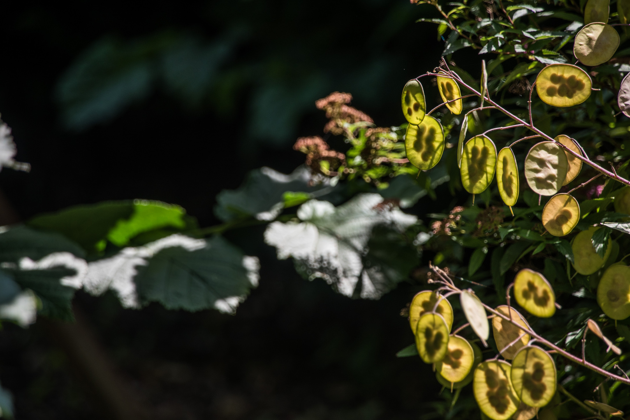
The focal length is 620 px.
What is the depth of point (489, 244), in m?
0.584
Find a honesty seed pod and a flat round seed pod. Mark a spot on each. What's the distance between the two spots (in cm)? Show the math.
Honesty seed pod: at (507, 176), depth ≈ 44.2 cm
Flat round seed pod: at (534, 376), depth ≈ 41.3 cm
Offset in the image plane ≈ 13.5 cm
Depth offset = 44.2 - 41.3 = 2.9 cm
Distance = √(offset in the image plane² + depth offset²) = √(13.5² + 2.9²) = 13.8 cm
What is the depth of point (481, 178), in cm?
44.9
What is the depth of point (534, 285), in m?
0.451
